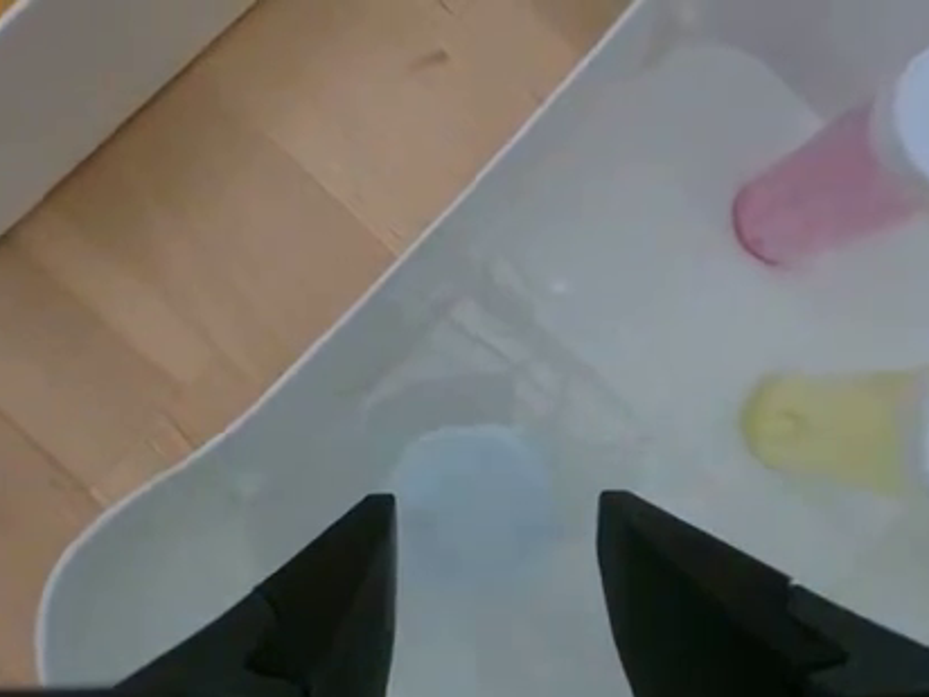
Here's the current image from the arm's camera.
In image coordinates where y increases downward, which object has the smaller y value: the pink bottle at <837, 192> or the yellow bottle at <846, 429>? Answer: the pink bottle
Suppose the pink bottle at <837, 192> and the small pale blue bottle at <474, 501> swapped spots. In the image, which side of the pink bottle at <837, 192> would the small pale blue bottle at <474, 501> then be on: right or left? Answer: right
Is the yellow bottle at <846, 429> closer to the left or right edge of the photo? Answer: right
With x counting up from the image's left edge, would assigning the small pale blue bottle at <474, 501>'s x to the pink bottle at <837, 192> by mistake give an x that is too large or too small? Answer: too small
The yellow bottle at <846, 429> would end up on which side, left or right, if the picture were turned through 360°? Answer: right
